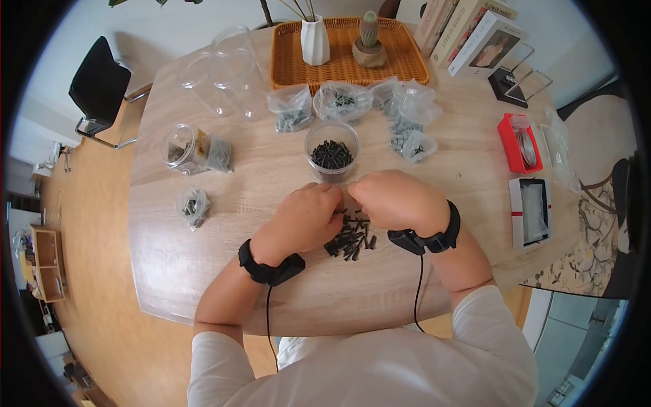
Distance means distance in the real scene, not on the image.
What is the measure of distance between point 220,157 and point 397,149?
0.349 meters

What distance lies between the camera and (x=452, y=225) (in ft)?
0.758

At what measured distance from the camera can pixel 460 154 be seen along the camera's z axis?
38.2 cm

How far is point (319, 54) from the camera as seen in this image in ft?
1.173

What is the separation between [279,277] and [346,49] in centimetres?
51.6

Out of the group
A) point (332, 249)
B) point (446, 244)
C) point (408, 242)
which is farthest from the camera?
point (332, 249)

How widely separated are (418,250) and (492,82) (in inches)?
22.24

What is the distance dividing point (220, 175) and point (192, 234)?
14.5 cm

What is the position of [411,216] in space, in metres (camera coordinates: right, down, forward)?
(0.106, 0.015, 0.238)

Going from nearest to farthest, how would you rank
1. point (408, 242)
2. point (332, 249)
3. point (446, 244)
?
point (446, 244) → point (408, 242) → point (332, 249)

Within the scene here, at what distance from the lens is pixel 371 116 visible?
0.394 m

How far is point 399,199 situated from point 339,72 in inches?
13.09

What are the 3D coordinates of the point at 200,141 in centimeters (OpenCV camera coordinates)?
(-23.9, -12.0, 34.0)

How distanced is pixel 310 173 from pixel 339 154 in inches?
2.55

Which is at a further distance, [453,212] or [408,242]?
[408,242]

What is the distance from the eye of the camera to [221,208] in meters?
0.385

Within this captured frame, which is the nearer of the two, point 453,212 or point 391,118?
point 453,212

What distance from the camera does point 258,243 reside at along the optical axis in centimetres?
27.2

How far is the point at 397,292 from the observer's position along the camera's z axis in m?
0.359

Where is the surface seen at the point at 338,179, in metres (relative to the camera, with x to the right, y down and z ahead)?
(0.025, -0.042, 0.371)

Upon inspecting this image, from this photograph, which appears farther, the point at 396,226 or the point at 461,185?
the point at 461,185

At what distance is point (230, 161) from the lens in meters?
0.393

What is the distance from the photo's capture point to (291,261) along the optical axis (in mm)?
313
